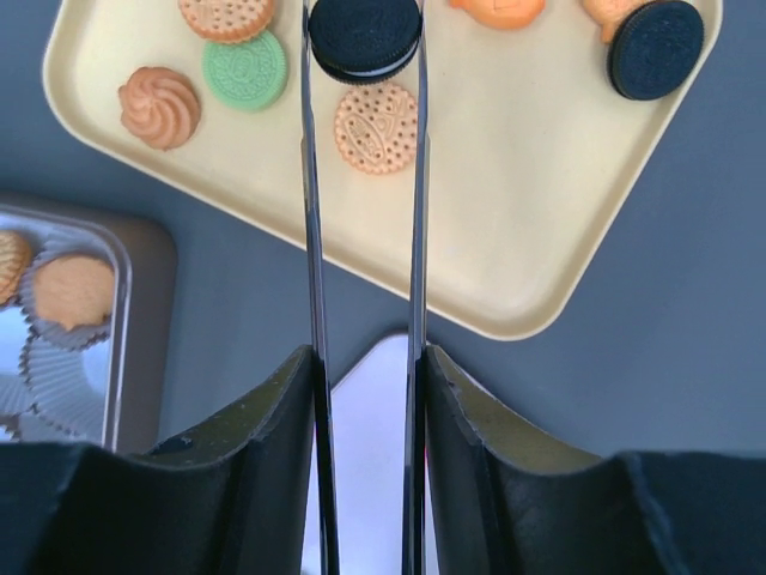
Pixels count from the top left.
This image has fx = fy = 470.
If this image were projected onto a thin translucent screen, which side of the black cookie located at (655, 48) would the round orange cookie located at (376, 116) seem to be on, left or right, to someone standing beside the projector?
Left
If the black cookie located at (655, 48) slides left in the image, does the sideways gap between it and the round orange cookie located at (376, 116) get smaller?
Yes
